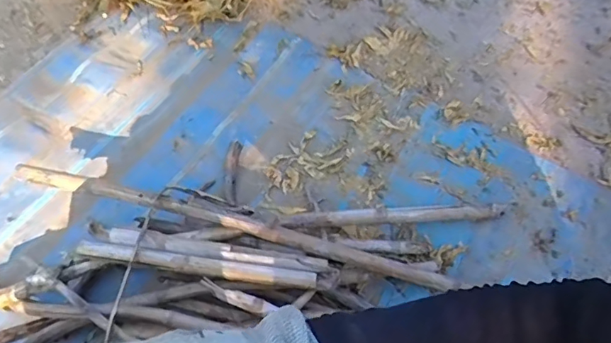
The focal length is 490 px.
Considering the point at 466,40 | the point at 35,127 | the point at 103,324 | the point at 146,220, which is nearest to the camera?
the point at 103,324

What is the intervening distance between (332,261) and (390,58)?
572 mm

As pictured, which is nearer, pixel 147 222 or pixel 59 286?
pixel 59 286

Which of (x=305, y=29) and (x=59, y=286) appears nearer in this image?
(x=59, y=286)

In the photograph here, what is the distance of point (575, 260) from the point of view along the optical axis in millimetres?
877

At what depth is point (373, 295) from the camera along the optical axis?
2.621ft

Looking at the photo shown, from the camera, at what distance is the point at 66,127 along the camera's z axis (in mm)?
980

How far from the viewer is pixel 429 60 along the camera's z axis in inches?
46.18

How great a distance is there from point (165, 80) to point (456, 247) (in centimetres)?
69.7

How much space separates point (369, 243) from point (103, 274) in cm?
44.3

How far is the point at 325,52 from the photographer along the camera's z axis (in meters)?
1.15

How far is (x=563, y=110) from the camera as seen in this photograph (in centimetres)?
109.2

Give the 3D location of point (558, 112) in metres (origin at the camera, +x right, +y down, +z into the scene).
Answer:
(0.558, -0.130, 1.082)

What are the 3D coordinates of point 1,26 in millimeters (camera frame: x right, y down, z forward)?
(-703, -335, 1136)

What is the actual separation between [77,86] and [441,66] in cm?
81.6

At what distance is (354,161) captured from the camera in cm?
98.8

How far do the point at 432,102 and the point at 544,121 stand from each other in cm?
24.4

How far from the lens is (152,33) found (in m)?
1.16

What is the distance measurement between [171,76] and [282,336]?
88.4 cm

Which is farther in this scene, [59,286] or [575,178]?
[575,178]

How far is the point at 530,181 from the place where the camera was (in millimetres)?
973

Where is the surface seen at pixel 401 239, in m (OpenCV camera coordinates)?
(0.175, 0.123, 0.894)

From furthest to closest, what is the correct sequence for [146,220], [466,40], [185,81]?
[466,40]
[185,81]
[146,220]
